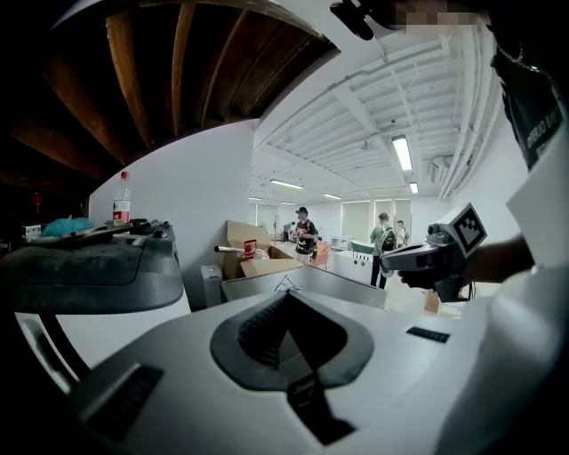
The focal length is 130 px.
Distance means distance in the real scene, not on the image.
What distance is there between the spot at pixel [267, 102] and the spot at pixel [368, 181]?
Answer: It comes to 13.8 ft.
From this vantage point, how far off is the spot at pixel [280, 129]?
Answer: Depth: 5.2 ft.
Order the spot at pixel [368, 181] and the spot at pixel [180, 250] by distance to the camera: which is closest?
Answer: The spot at pixel [180, 250] is the nearer one.
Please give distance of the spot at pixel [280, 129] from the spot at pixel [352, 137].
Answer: Around 4.2 ft, point to point.
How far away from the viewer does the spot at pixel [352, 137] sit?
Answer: About 6.2 ft from the camera.
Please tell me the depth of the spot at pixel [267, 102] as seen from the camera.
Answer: 4.2 ft, roughly.
